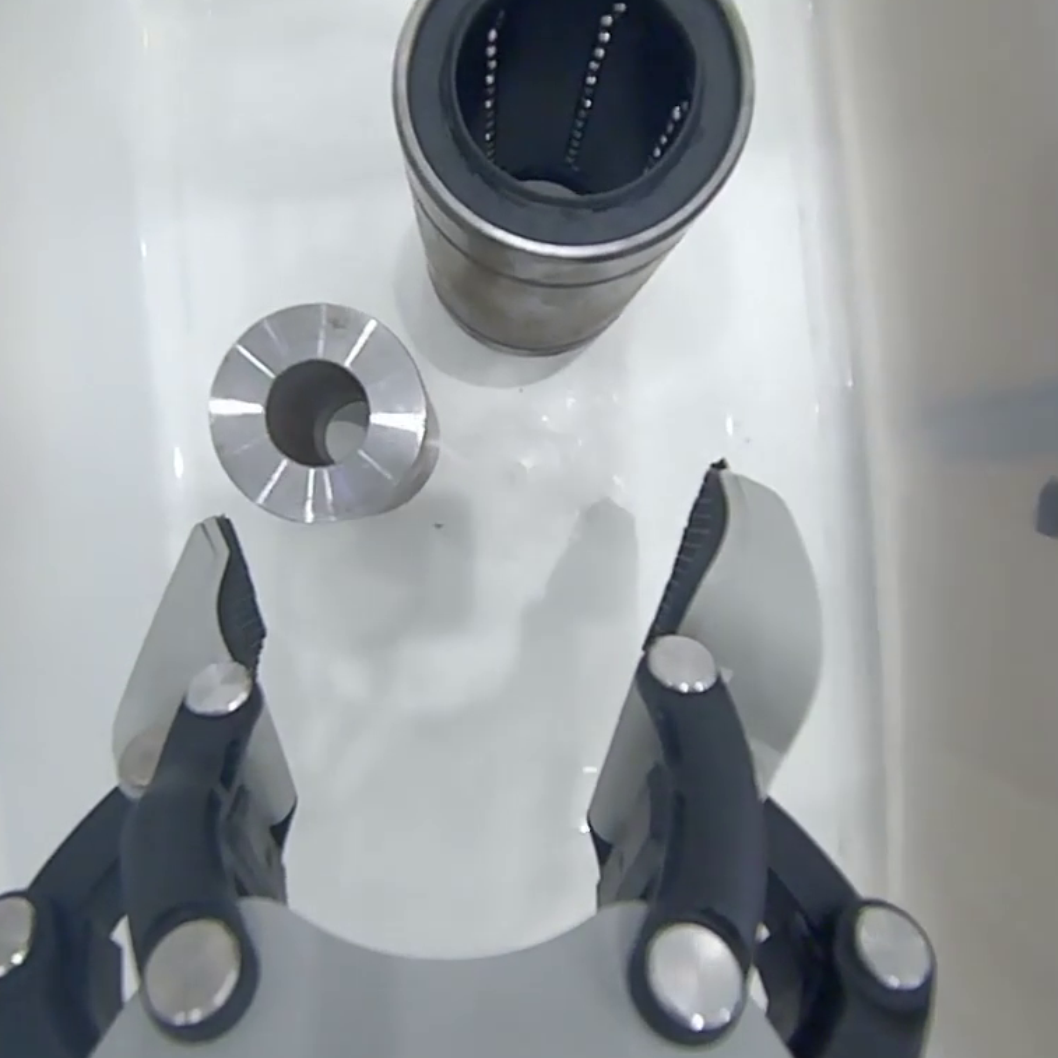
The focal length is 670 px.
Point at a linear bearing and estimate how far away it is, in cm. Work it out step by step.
Position in the image: (576, 225)
Endpoints: (405, 168), (754, 92)
Size in pixels = √((754 − 405)² + (168 − 92)²) = 357 px
Actual size ≈ 5.0 cm
Distance = focal length × actual size / size in pixels = 670 × 5.0 / 357 = 9.4 cm
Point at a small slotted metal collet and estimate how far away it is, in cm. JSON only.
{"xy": [319, 414], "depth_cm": 12.1}
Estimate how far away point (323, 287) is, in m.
0.163
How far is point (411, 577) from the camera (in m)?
0.166
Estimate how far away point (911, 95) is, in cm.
13.1
